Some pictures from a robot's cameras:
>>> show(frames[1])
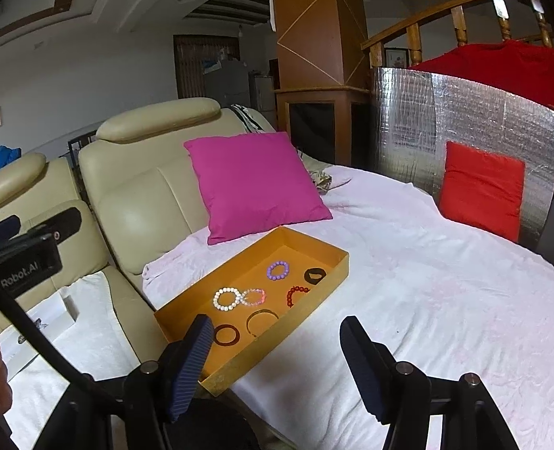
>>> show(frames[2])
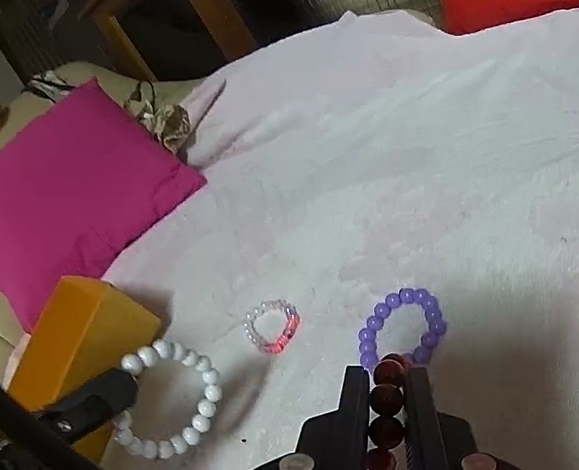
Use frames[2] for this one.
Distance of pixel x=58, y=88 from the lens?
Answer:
~99.1 centimeters.
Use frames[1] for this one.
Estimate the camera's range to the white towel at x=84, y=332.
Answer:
~38.4 centimeters.
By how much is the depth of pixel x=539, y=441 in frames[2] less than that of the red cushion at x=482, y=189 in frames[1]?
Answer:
60.2 centimeters.
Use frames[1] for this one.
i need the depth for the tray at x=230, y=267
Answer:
~52.4 centimeters.
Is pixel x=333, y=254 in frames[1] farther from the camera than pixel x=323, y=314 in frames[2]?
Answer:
Yes.
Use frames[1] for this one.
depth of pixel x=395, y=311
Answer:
~41.6 centimeters.
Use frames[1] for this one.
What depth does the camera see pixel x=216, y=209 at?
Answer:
~69.1 centimeters.
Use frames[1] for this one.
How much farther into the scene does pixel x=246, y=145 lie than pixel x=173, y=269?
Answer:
~15.4 centimeters.
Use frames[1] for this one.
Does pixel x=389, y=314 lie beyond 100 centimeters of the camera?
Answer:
No.
